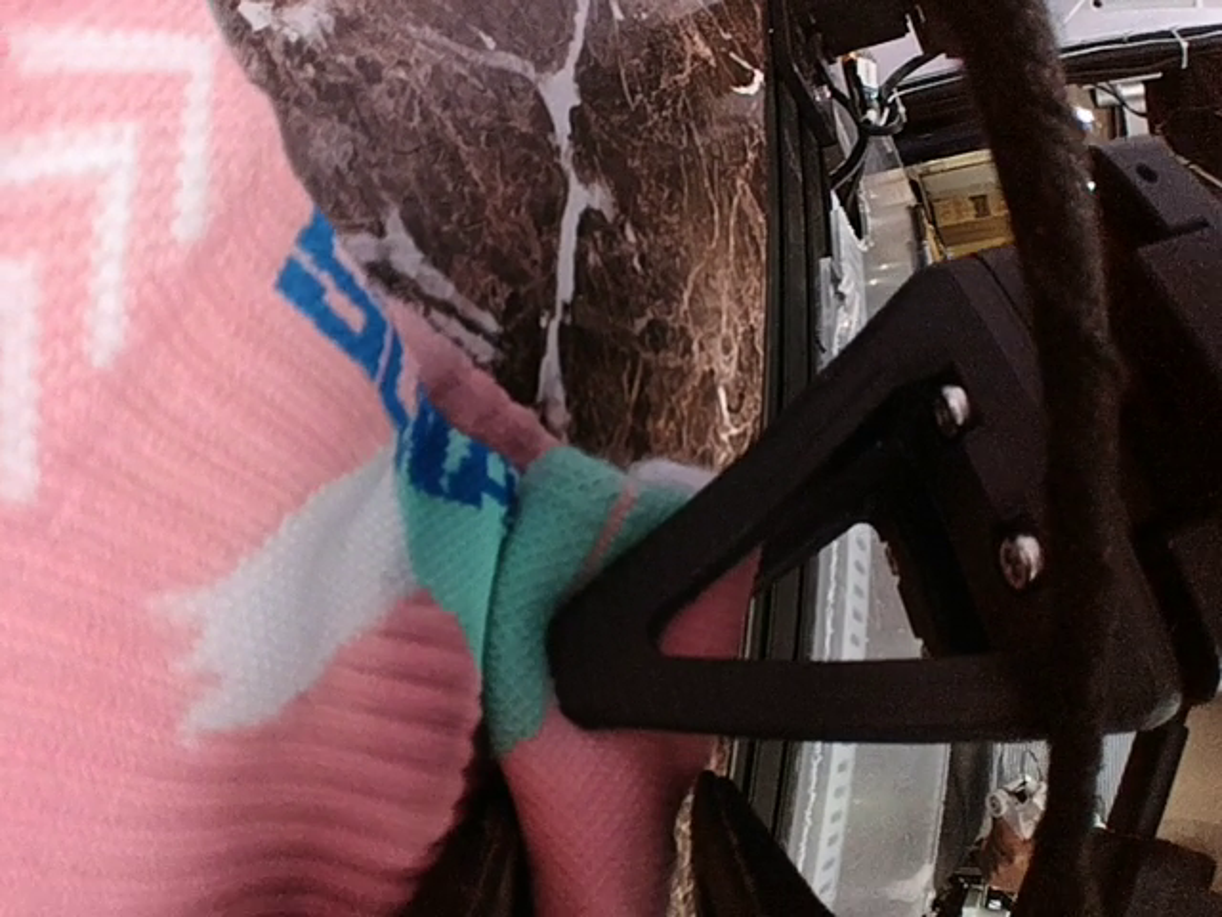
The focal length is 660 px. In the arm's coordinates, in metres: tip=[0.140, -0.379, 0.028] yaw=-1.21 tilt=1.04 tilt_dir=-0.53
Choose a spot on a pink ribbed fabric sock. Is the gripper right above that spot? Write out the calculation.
Pink ribbed fabric sock: pixel (243, 686)
Spot straight below the gripper: (609, 803)
Gap right in the picture ~ -0.051 m
Gap up in the picture ~ 0.024 m
Picture right, in the arm's axes = (cos(yaw), sin(yaw)) = (cos(-1.21), sin(-1.21)) = (0.353, -0.936)
Picture up, in the arm's axes = (-sin(yaw), cos(yaw)) = (0.936, 0.353)
Move = gap right * picture right + gap up * picture up = -0.051 * (0.353, -0.936) + 0.024 * (0.936, 0.353) = (0.004, 0.056) m
Goal = tip + move = (0.140, -0.379) + (0.004, 0.056) = (0.144, -0.323) m
Distance to move = sqrt(0.004**2 + 0.056**2) = 0.056 m
Lined up (within 0.02 m)? 0.056 >= 0.02, so no
